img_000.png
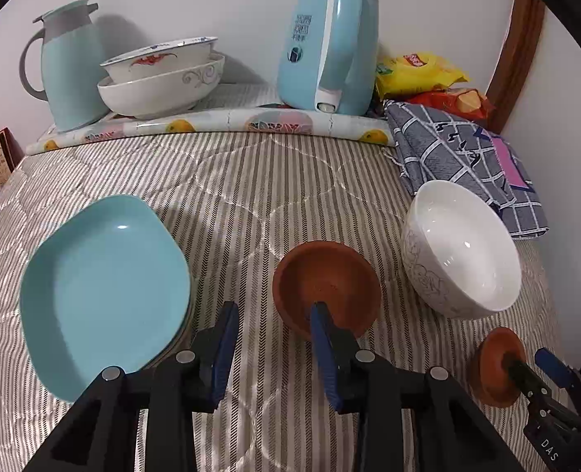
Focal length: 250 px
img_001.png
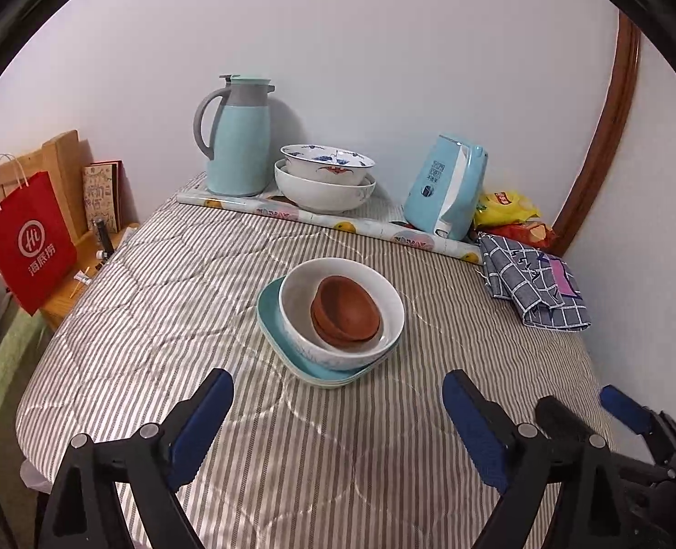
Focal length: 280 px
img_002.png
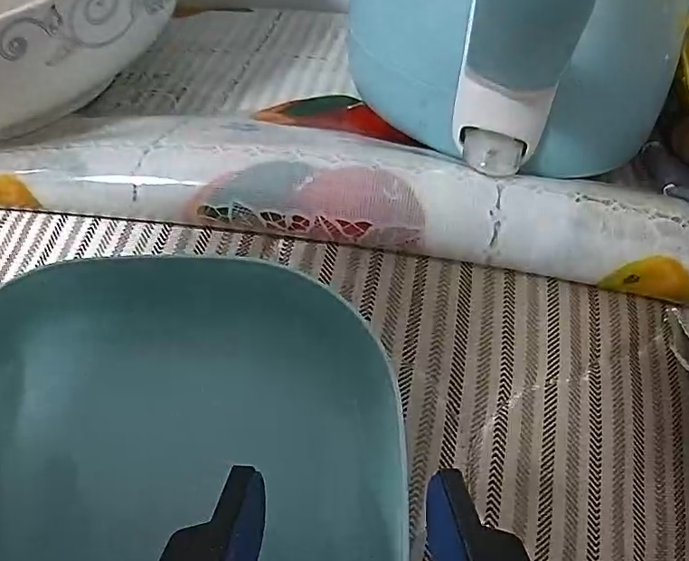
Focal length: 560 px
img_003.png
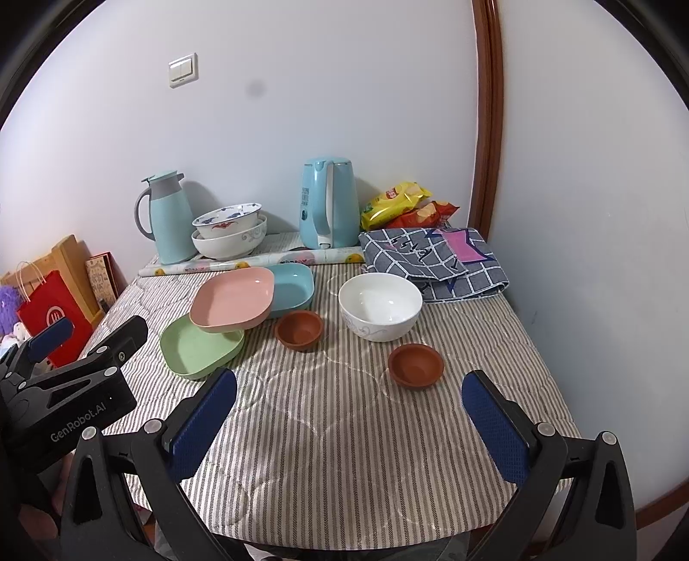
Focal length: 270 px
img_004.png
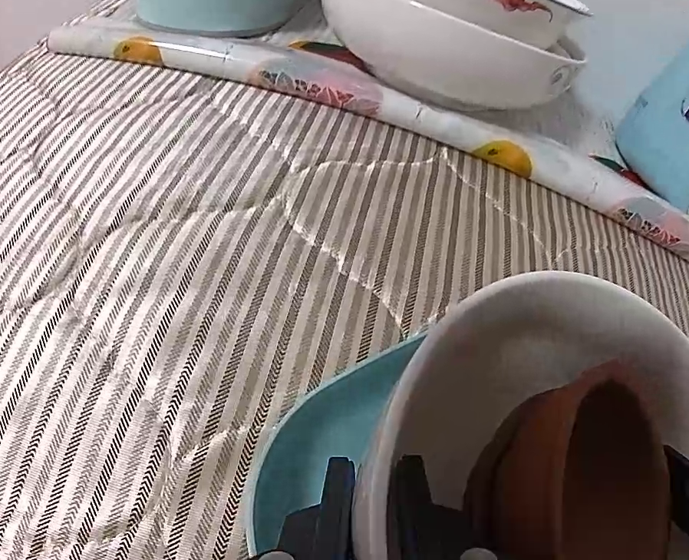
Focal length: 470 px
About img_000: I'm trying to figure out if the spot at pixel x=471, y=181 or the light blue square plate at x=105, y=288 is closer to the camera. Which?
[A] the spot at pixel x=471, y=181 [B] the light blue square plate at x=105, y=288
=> B
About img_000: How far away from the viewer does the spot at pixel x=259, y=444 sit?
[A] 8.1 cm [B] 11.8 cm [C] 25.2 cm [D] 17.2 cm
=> B
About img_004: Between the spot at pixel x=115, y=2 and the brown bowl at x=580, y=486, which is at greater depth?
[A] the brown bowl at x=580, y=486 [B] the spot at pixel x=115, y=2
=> B
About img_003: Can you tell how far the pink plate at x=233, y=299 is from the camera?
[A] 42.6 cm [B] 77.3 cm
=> A
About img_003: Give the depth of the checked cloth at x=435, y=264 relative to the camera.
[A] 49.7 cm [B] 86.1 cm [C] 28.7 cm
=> A
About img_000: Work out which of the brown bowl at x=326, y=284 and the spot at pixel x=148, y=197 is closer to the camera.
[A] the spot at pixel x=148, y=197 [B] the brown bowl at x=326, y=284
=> B
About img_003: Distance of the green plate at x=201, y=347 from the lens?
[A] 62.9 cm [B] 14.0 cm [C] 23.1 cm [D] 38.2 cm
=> D
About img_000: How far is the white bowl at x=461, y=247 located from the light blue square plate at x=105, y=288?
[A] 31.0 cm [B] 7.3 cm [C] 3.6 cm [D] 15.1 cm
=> A
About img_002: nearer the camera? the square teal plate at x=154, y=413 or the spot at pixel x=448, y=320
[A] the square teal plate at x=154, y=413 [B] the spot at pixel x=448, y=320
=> A
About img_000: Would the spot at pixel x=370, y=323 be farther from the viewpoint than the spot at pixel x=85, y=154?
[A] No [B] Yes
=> A
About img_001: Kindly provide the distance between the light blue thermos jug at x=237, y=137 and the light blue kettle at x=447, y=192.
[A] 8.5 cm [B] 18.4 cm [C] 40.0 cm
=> C
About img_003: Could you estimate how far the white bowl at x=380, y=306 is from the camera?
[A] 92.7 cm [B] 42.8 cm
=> B
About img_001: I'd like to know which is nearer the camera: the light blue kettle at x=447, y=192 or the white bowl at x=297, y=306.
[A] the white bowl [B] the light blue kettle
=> A
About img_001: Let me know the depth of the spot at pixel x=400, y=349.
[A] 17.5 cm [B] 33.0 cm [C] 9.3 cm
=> B
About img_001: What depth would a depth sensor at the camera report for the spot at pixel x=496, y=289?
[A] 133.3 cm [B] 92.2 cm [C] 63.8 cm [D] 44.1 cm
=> D
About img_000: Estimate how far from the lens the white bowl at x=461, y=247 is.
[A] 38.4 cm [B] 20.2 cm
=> B
